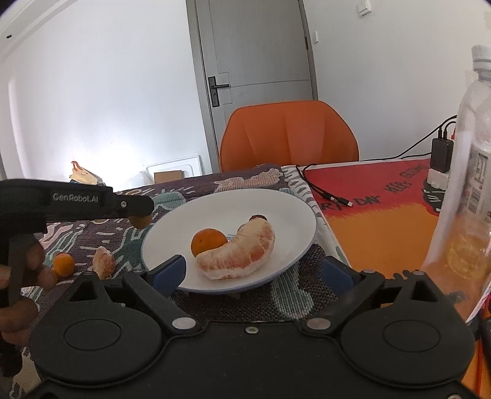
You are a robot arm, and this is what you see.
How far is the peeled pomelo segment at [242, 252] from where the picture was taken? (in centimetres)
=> 22.1 centimetres
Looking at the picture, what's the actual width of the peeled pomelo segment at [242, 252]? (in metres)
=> 0.040 metres
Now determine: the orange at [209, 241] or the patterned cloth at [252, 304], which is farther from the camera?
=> The orange
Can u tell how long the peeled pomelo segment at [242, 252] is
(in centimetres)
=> 8.1 centimetres
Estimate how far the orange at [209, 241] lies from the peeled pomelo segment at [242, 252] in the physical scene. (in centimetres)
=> 4.1 centimetres
